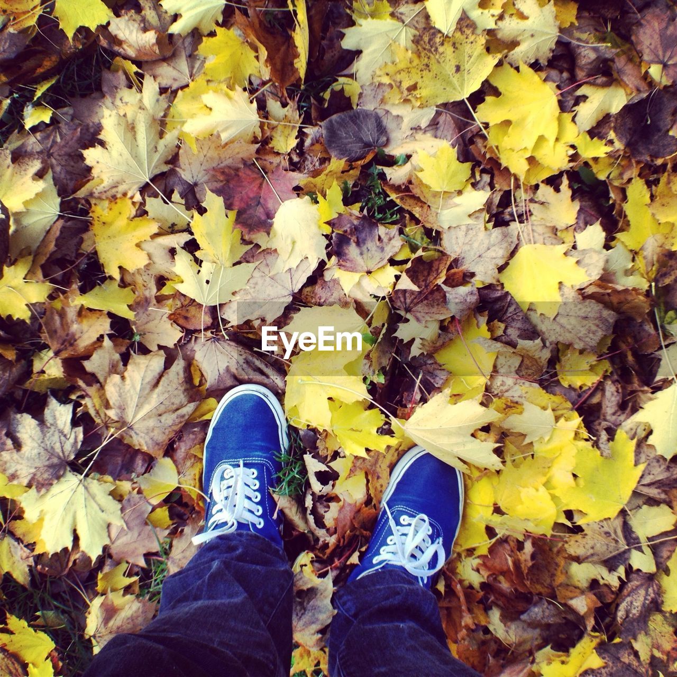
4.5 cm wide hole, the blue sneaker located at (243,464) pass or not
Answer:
no
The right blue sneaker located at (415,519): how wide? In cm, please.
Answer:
9.8 cm
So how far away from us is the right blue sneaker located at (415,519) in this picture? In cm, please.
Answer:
78.0 cm
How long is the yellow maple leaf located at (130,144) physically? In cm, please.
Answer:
14.5 cm
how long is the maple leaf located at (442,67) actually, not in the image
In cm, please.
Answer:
15.4 cm
